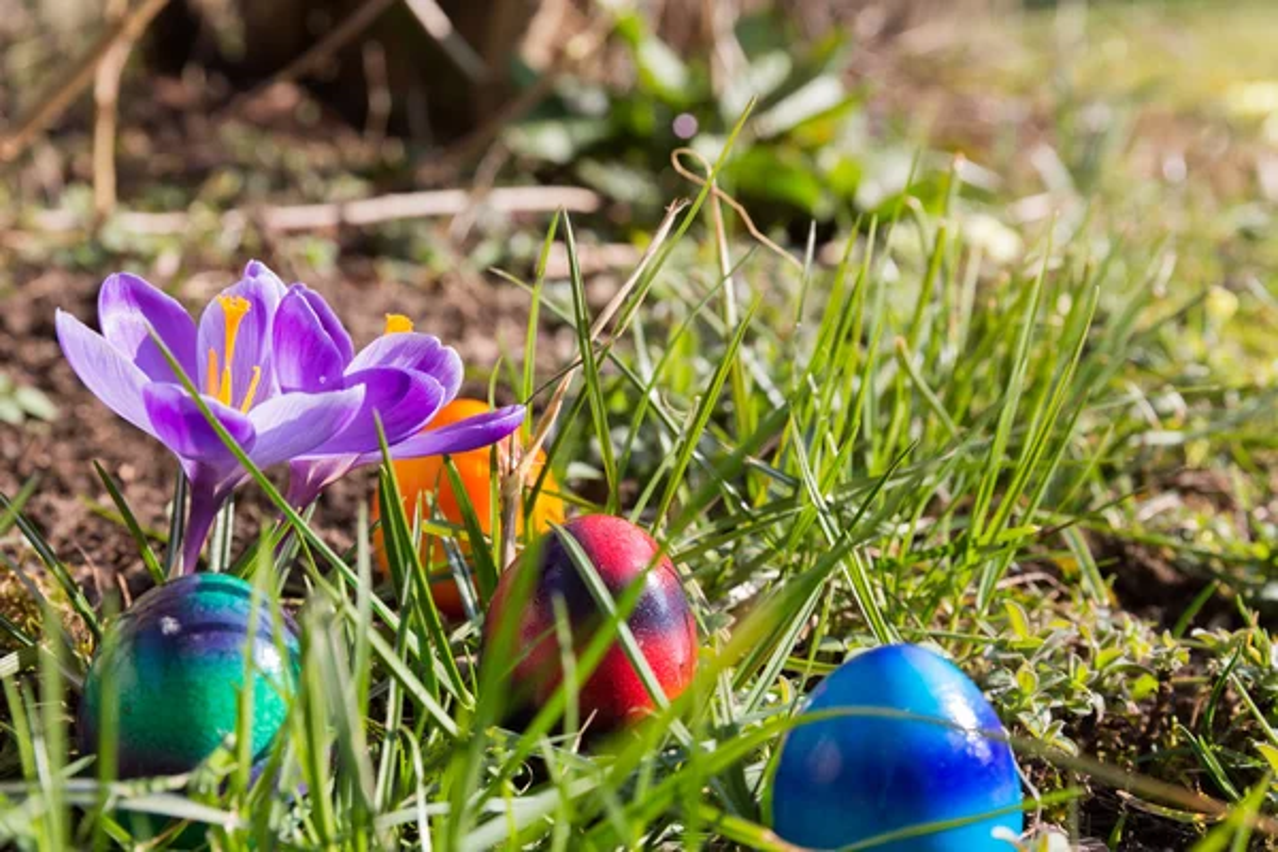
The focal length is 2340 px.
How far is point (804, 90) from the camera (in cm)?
118.6
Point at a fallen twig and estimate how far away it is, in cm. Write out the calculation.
Location: (343, 211)
Endpoints: (37, 224), (599, 199)
Size in the image = sqrt((599 - 37)^2 + (224 - 199)^2) = 563 px
True size ≈ 25.1 cm
Distance from the camera = focal length * true size / size in the image = 2340 * 25.1 / 563 = 104.3 cm
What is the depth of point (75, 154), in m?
1.165
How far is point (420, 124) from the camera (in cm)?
126.3
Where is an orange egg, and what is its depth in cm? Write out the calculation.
Location: (446, 499)
Endpoints: (431, 595), (488, 407)
Size in the image = sqrt((488 - 431)^2 + (595 - 407)^2) = 196 px
True size ≈ 4.9 cm
Distance from the camera = focal length * true size / size in the image = 2340 * 4.9 / 196 = 58.5 cm
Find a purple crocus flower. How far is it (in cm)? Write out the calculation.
Location: (220, 382)
Endpoints: (58, 314), (318, 446)
Size in the image = sqrt((318 - 58)^2 + (446 - 314)^2) = 292 px
True size ≈ 6.2 cm
Distance from the camera = focal length * true size / size in the image = 2340 * 6.2 / 292 = 49.7 cm
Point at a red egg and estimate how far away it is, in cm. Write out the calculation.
Location: (586, 616)
Endpoints: (520, 561), (682, 691)
Size in the image = sqrt((682 - 520)^2 + (691 - 561)^2) = 208 px
True size ≈ 4.5 cm
Distance from the camera = focal length * true size / size in the image = 2340 * 4.5 / 208 = 50.6 cm
